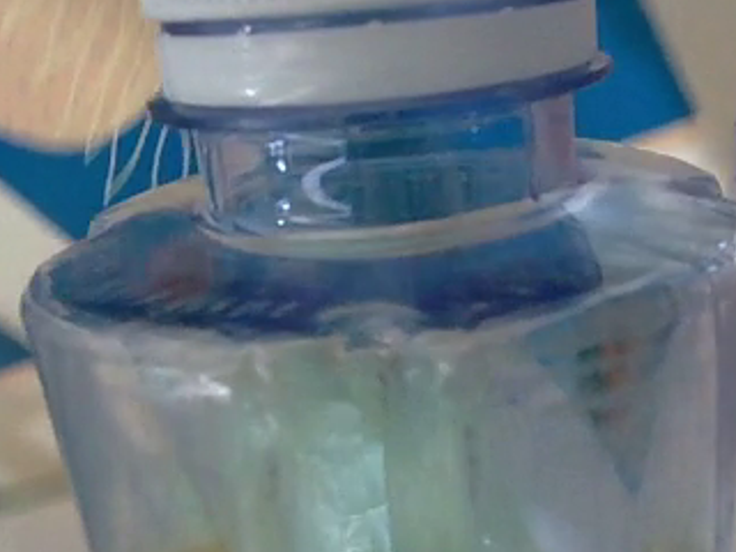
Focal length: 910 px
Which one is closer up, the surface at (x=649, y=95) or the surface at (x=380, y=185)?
The surface at (x=380, y=185)
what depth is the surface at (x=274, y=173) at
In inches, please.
2.6 in
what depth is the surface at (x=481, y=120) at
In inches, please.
2.4 in
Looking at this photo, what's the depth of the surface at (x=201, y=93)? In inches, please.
2.5 in
